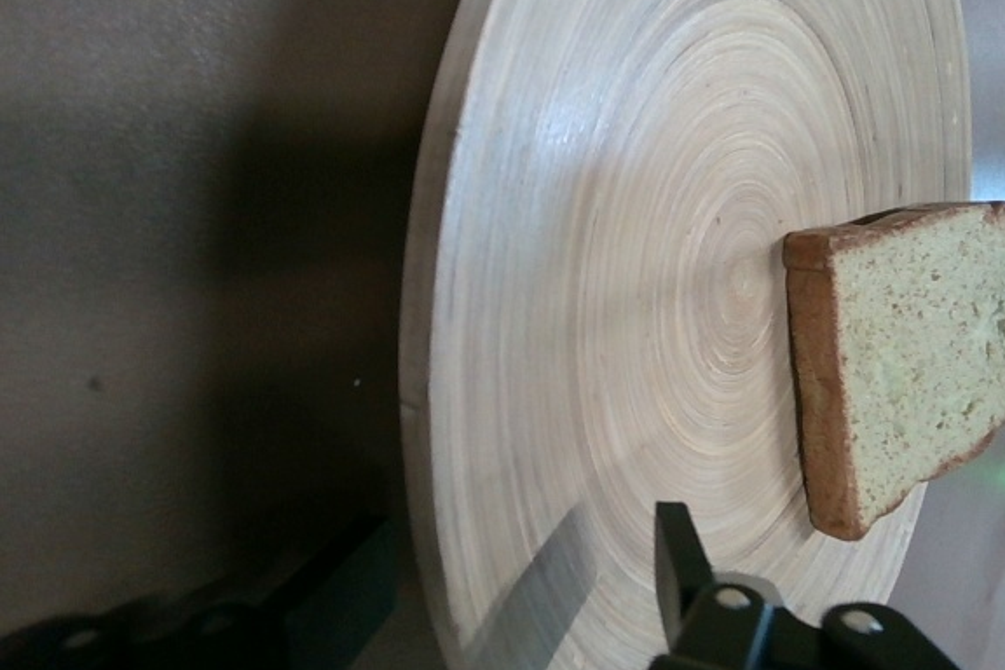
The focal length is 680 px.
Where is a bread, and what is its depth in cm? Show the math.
Location: (909, 300)
Edges: (901, 210), (925, 478)
Size in the image = √((925 − 901)² + (478 − 210)²) = 269 px
True size ≈ 10.8 cm
Depth = focal length × true size ÷ size in the image = 680 × 10.8 ÷ 269 = 27.3 cm
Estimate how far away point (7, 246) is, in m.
0.096
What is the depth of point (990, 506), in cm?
64.1
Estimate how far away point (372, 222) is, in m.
0.139
